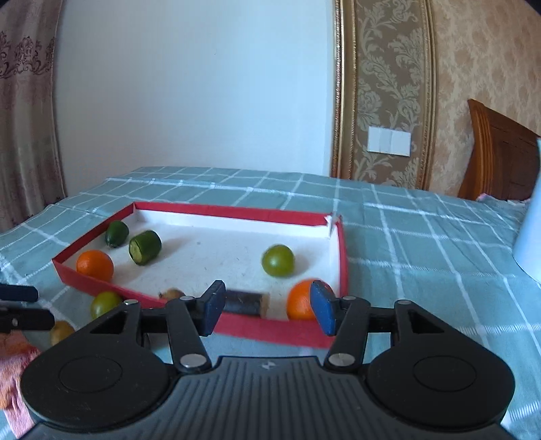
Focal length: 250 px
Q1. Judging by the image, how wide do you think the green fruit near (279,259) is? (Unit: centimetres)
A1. Probably around 3.4 cm.

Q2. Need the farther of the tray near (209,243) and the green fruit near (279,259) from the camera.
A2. The tray is further.

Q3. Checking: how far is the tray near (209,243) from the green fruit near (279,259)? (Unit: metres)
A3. Approximately 0.114 m.

